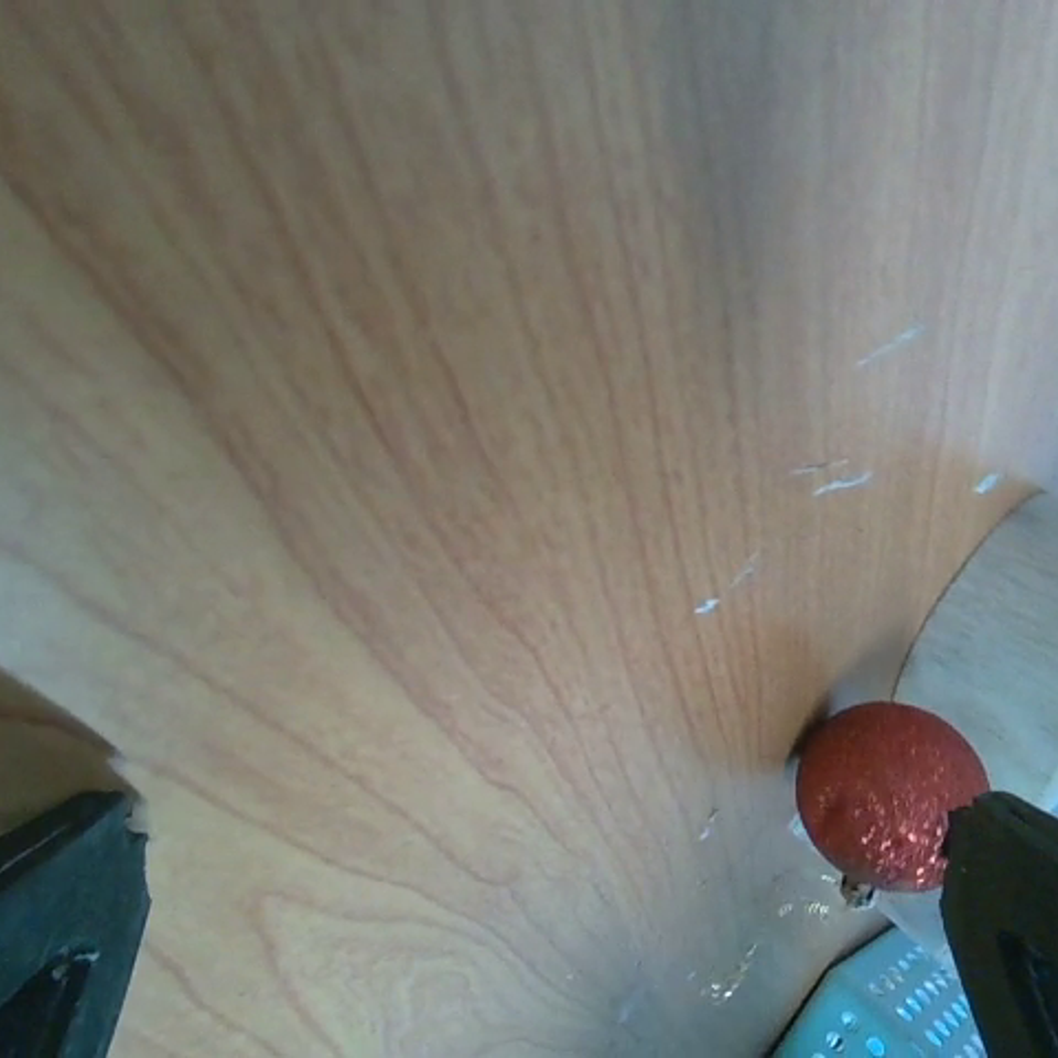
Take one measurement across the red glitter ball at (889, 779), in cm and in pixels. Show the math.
Real size ~ 4.7 cm
Edges: (844, 870), (924, 711)
Apparent size = sqrt((924 - 844)**2 + (870 - 711)**2) = 178 px
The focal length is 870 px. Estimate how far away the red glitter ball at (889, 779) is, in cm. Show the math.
Depth = focal length * real size / apparent size = 870 * 4.7 / 178 = 23.0 cm
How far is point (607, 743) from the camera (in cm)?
16.7
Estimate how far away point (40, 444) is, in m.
0.073
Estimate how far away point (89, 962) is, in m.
0.089
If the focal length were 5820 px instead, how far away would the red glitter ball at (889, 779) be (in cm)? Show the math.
Depth = focal length * real size / apparent size = 5820 * 4.7 / 178 = 153.7 cm
